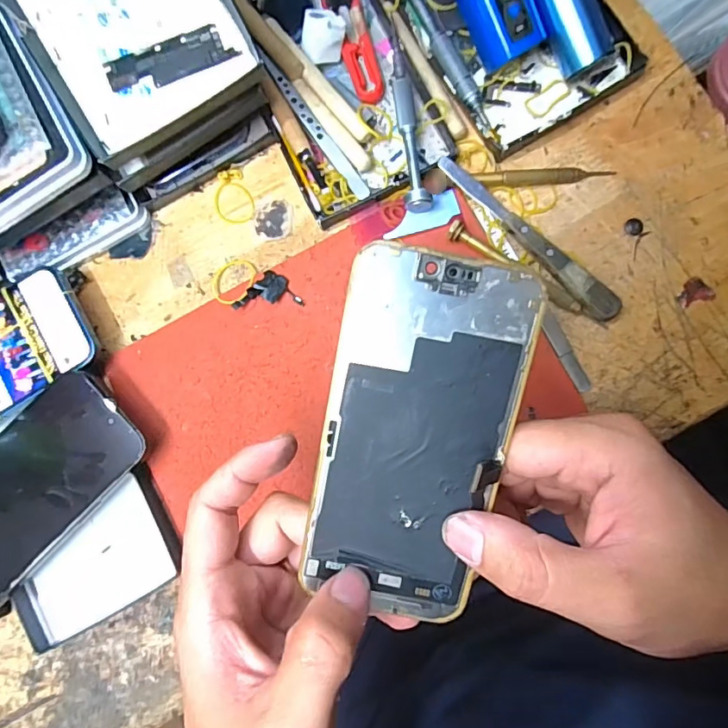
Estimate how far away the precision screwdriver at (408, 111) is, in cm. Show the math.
Opposite edges: (397, 35), (419, 212)
Actual span parallel to the image plane ≈ 11.1 cm
Apparent span = sqrt((419 - 397)^2 + (212 - 35)^2) = 178 px
Focal length ≈ 510 px
Distance from the camera = focal length * actual span / apparent span = 510 * 11.1 / 178 = 31.8 cm
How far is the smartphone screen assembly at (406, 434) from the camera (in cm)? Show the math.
Opposite edges: (451, 254), (376, 613)
Actual span parallel to the image plane ≈ 13.7 cm
Apparent span = sqrt((451 - 376)^2 + (613 - 254)^2) = 367 px
Distance from the camera = focal length * actual span / apparent span = 510 * 13.7 / 367 = 19.0 cm
